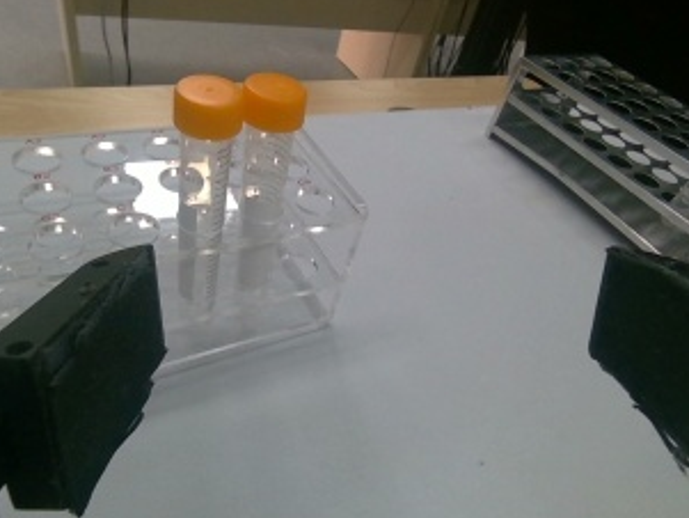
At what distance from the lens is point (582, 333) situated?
29.1 centimetres

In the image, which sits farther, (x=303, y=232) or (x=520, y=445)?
(x=520, y=445)

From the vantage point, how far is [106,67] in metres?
1.530

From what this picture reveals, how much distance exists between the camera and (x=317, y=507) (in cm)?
18.5

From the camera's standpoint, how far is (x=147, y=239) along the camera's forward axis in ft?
0.545

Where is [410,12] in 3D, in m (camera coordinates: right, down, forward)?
(0.214, -0.800, 1.623)

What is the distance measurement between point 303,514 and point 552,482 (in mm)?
111

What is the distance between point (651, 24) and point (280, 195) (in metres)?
1.203

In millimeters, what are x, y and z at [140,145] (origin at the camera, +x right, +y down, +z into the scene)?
(-86, -48, 206)

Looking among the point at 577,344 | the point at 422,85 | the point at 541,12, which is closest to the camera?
the point at 577,344

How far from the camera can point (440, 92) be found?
0.547 meters

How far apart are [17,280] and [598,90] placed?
1.293ft

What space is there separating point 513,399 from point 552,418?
0.064 feet

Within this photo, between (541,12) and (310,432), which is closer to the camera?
(310,432)

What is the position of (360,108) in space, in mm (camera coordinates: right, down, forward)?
(15, -144, 478)

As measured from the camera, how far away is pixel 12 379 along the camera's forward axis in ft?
0.191

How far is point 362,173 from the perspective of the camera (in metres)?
0.361

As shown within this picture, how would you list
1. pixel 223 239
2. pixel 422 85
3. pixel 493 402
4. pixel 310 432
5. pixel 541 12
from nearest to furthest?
pixel 223 239, pixel 310 432, pixel 493 402, pixel 422 85, pixel 541 12

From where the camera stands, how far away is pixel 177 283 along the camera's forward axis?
18.4 centimetres

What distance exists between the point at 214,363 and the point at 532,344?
17.0 centimetres

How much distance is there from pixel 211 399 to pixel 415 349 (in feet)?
0.340

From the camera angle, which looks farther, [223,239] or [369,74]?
[369,74]

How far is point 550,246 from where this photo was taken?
0.347 m
